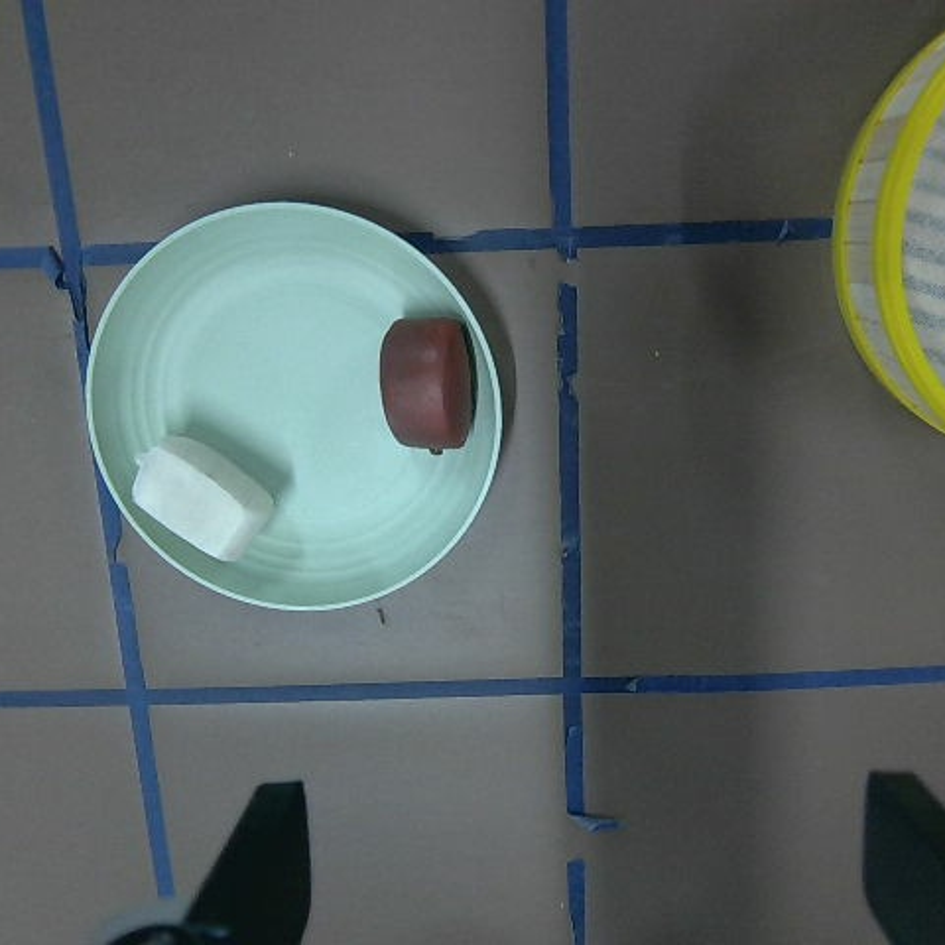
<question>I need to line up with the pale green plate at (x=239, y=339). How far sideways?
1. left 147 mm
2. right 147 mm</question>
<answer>1</answer>
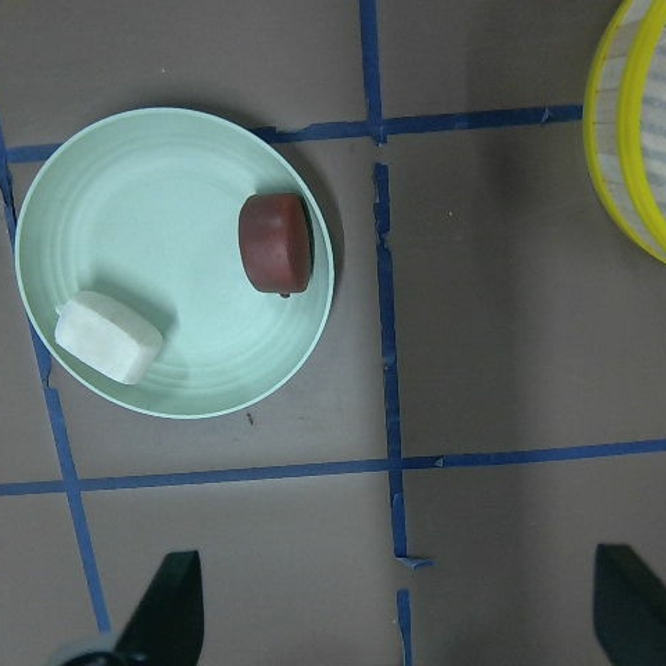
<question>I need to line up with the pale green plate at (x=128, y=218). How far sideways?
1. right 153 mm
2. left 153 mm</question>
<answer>2</answer>
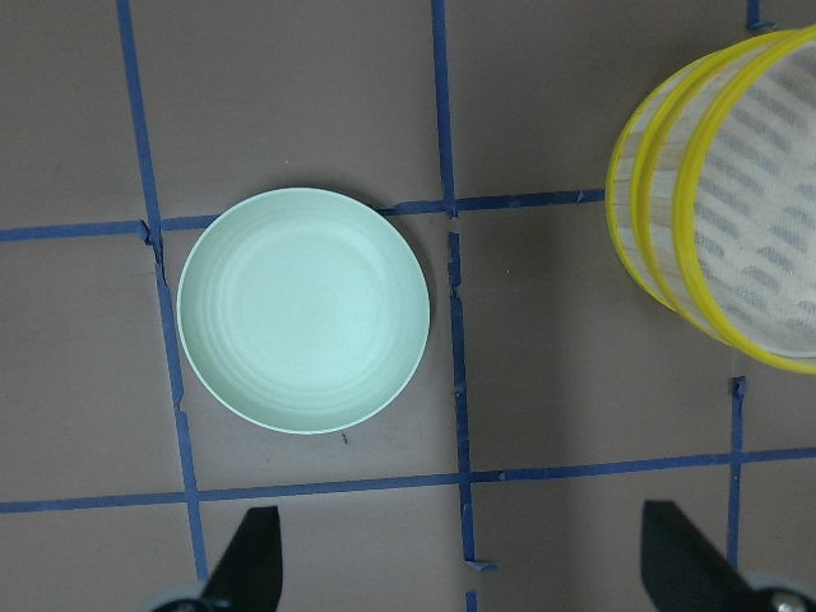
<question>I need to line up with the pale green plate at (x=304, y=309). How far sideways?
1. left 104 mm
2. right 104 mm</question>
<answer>1</answer>
